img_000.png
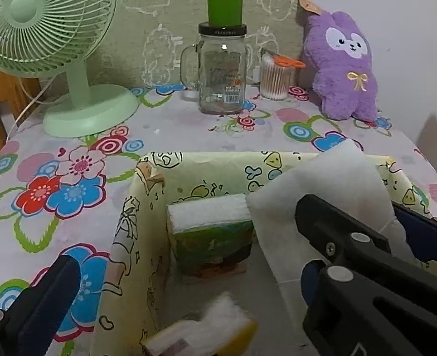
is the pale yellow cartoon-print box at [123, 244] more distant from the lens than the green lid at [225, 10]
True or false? False.
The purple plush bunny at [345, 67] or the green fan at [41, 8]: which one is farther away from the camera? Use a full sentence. Comparing how far the purple plush bunny at [345, 67] and the green fan at [41, 8] are from the camera, the farther is the purple plush bunny.
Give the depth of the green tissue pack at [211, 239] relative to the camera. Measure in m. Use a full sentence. The camera's distance to the green tissue pack at [211, 239] comes out to 0.168 metres.
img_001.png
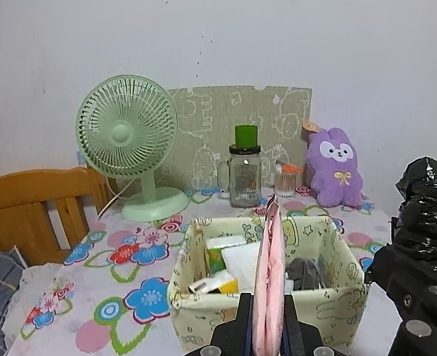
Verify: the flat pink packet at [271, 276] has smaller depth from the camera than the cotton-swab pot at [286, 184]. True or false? True.
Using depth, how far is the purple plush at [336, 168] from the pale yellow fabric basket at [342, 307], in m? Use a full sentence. The direct distance between the purple plush at [336, 168] and the pale yellow fabric basket at [342, 307] works out to 0.446 metres.
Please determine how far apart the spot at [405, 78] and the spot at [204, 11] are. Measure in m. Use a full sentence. The spot at [405, 78] and the spot at [204, 11] sit about 0.601 metres from each other.
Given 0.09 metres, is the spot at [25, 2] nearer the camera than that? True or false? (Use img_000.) False.
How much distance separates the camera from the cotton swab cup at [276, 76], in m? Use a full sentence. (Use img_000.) Seen from the camera, the cotton swab cup at [276, 76] lies at a depth of 0.464 metres.
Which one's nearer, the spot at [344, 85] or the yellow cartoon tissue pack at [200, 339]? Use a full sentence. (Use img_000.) Looking at the spot at [344, 85] and the yellow cartoon tissue pack at [200, 339], what sits nearer the lens is the yellow cartoon tissue pack at [200, 339].
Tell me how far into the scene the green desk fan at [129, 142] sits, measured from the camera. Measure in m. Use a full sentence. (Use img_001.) The green desk fan at [129, 142] is at a depth of 0.492 metres.
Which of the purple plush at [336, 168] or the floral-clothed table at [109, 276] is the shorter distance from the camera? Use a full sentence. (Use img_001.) Of the purple plush at [336, 168] and the floral-clothed table at [109, 276], the one in front from the camera's view is the floral-clothed table.
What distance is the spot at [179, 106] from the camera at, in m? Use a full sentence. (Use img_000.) The depth of the spot at [179, 106] is 0.457 metres.
